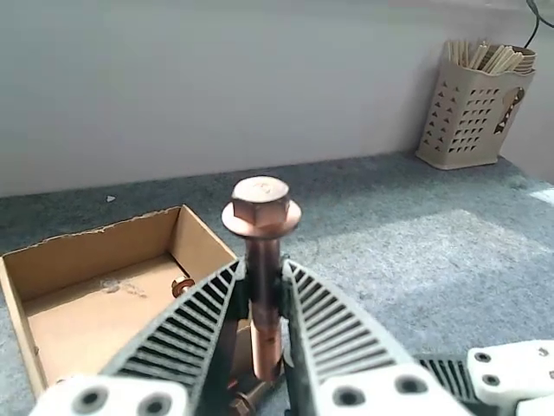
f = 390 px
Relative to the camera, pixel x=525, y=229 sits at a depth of 0.510 m.
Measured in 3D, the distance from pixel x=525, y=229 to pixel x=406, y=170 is 0.184 m.
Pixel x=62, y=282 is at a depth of 0.329 m.
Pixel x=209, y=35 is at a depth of 0.443 m.
